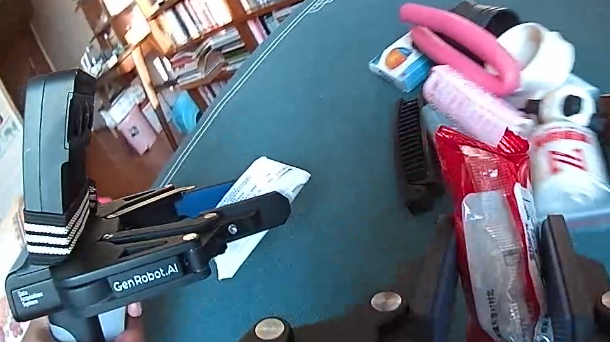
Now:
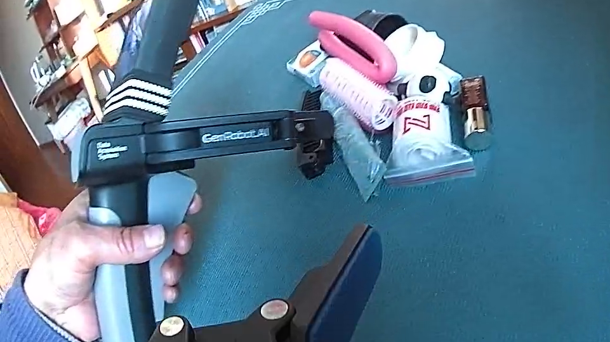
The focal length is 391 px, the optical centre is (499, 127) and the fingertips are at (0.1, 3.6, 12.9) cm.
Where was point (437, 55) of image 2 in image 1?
[568, 63]
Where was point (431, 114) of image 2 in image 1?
[583, 148]
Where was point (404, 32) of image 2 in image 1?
[519, 32]
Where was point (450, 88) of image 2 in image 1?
[594, 108]
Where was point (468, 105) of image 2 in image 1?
out of view
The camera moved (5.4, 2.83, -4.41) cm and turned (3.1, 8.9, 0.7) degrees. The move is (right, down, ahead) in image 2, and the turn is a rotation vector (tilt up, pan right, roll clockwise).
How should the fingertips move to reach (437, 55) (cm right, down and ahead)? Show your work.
Match in image 1: (568, 63)
Lens distortion: small
With the camera's turn undone = (568, 63) rotated by (-3.1, -8.9, -0.7) degrees = (506, 85)
Disparity in x = 506 − 437 = 69 px
Pixels from centre = 506 − 499 = 7 px
Depth = (focal length × move right − pixels from centre × move ahead) ÷ disparity = (391 × 5.4 − 7 × (-4.41)) ÷ 69 = (2111.4 − (-30.87)) ÷ 69 = 2142.27 ÷ 69 = 31.0 cm
Right of the camera ≈ -5.0 cm
Down from the camera ≈ -5.9 cm
From the fingertips = (right, down, depth) − fingertips = (-5.0, -5.9, 31.0) − (0.1, 3.6, 12.9) = (-5.1, -9.5, 18.1) cm
Between the fingers? no
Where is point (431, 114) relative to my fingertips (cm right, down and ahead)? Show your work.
Match in image 1: (583, 148)
Lens distortion: small
With the camera's turn undone = (583, 148) rotated by (-3.1, -8.9, -0.7) degrees = (522, 168)
Disparity in x = 522 − 431 = 91 px
Pixels from centre = 522 − 499 = 23 px
Depth = (focal length × move right − pixels from centre × move ahead) ÷ disparity = (391 × 5.4 − 23 × (-4.41)) ÷ 91 = (2111.4 − (-101.43)) ÷ 91 = 2212.83 ÷ 91 = 24.3 cm
Right of the camera = (x − centre x) × depth ÷ focal length = (431 − 499) × 24.3 ÷ 391 = -4.2 cm
Down from the camera = (y − centre y) × depth ÷ focal length = (114 − 127) × 24.3 ÷ 391 = -0.8 cm
From the fingertips = (right, down, depth) − fingertips = (-4.2, -0.8, 24.3) − (0.1, 3.6, 12.9) = (-4.3, -4.4, 11.4) cm
Between the fingers? no
